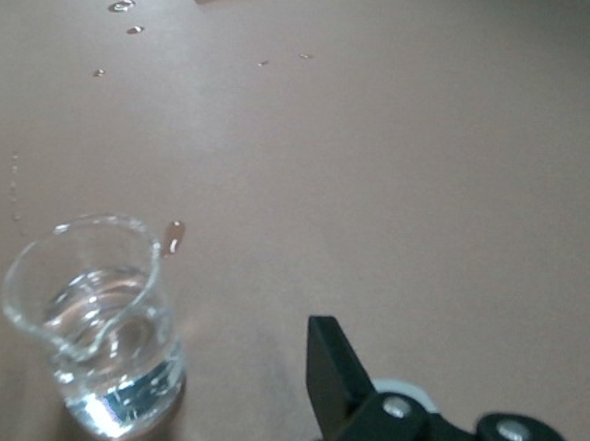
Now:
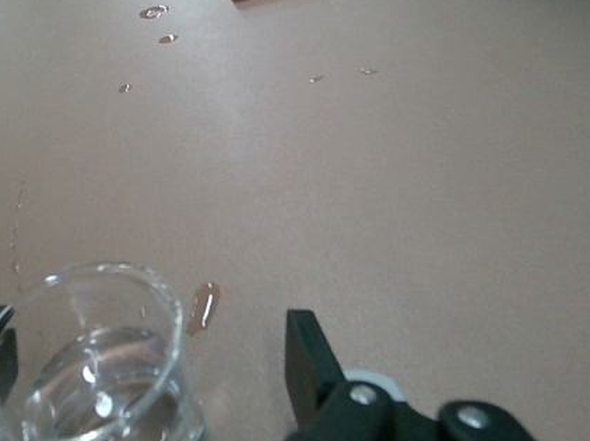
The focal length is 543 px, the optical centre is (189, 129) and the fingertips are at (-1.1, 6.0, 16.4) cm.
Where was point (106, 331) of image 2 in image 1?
[101, 270]
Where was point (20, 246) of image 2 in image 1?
[19, 202]
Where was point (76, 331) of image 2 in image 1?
[77, 270]
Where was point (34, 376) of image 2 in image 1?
[47, 304]
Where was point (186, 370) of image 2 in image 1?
[161, 286]
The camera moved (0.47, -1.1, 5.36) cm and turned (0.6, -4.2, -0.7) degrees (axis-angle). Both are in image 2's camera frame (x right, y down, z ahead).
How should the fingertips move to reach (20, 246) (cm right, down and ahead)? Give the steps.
Same point in image 1: (19, 202)
Lens distortion: small
Corrected for the turn = (19, 202) rotated by (-0.6, 4.2, 0.7) degrees = (61, 204)
Shift in y = 204 - 246 = -42 px
Pixels from centre = 204 - 129 = 75 px
Depth = (focal length × move down - pixels from centre × move ahead) / shift = (543 × (-1.1) - 75 × 5.36) / (-42) = (-597.3 - 402) / (-42) = -999.3 / (-42) = 23.8 cm
Right of the camera = (x - centre x) × depth / focal length = (20 - 189) × 23.8 / 543 = -7.4 cm
Down from the camera = (y - centre y) × depth / focal length = (246 - 129) × 23.8 / 543 = 5.1 cm
From the fingertips = (right, down, depth) - fingertips = (-7.4, 5.1, 23.8) - (-1.1, 6.0, 16.4) = (-6.3, -0.9, 7.4) cm
Between the fingers? no
